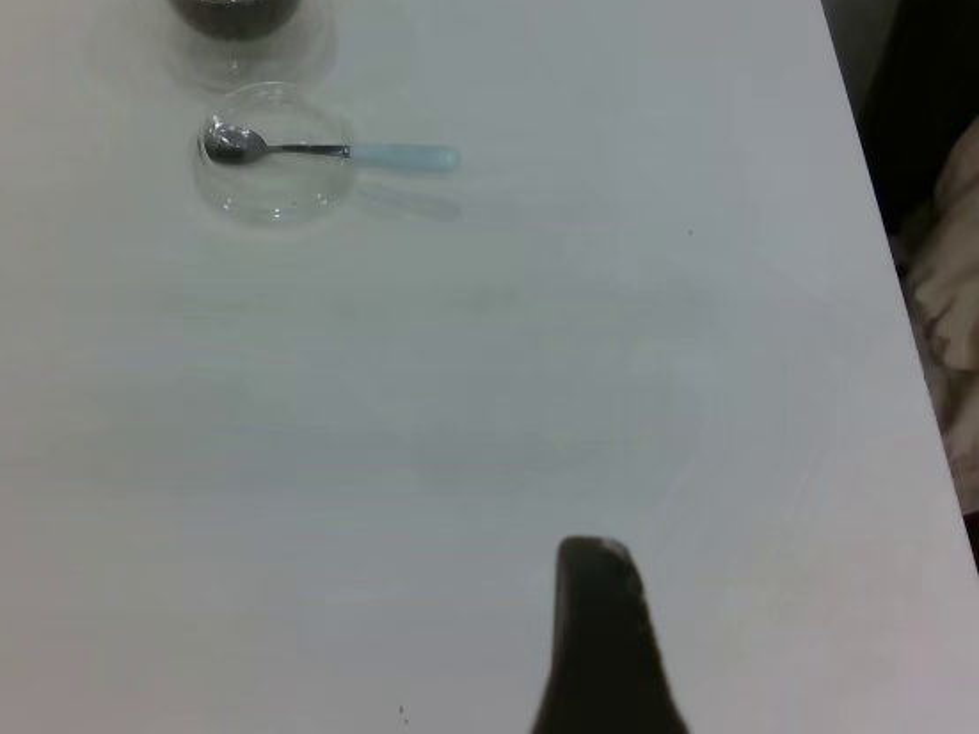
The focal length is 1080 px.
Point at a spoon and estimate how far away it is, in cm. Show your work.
Location: (226, 143)
Edges: (201, 138), (451, 170)
Size in pixels = √((451 - 201)² + (170 - 138)²) = 252 px
True size ≈ 13.6 cm
Depth = focal length · true size / size in pixels = 1080 · 13.6 / 252 = 58.3 cm
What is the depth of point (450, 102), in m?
0.602
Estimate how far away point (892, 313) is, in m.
0.537
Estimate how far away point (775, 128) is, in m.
0.595
